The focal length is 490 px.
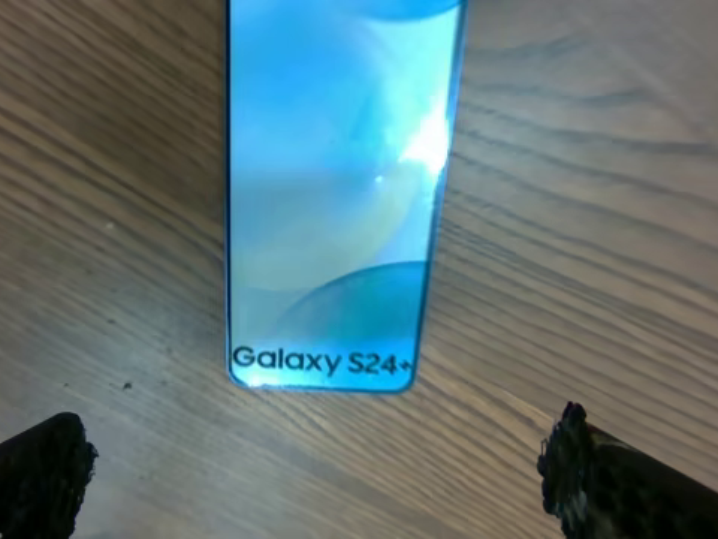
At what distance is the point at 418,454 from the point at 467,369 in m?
0.047

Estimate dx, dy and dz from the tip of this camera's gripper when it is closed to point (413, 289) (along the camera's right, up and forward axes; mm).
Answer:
(27, 26, 87)

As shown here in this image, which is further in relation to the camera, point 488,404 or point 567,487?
point 488,404

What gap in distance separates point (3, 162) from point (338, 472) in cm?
18.3

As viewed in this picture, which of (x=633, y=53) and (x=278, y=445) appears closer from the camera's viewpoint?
(x=633, y=53)

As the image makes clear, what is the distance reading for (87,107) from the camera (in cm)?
16.0

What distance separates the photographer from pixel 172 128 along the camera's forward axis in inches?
6.47

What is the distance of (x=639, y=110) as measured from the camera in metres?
0.175

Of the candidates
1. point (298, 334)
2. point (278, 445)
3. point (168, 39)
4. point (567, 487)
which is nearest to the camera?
point (567, 487)

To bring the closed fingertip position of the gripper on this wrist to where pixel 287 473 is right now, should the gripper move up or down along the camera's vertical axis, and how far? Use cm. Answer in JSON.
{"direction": "down", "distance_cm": 5.8}

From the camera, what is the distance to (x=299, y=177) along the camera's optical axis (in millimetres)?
166

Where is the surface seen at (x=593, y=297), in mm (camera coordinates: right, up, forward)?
(92, -11, 198)

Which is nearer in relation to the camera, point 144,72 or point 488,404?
point 144,72

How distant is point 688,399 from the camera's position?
21.7cm

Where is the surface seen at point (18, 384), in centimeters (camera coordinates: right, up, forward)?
(-14.3, -4.8, 19.3)

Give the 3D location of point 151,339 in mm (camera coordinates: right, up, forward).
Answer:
(-84, -28, 190)

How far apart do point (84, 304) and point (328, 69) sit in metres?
0.128

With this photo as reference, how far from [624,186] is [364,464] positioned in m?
0.155

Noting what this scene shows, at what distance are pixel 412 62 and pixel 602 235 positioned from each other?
0.321 ft

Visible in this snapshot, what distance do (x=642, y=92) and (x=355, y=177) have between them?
0.103m

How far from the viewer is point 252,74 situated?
154mm

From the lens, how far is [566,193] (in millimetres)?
183

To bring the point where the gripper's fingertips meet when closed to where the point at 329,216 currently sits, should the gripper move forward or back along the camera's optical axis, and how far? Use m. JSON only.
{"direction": "forward", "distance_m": 0.076}

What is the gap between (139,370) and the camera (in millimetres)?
195

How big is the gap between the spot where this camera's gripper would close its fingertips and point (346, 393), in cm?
11.1

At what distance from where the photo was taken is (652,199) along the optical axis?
0.186m

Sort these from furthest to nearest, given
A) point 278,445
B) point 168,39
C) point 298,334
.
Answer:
point 278,445 > point 298,334 > point 168,39
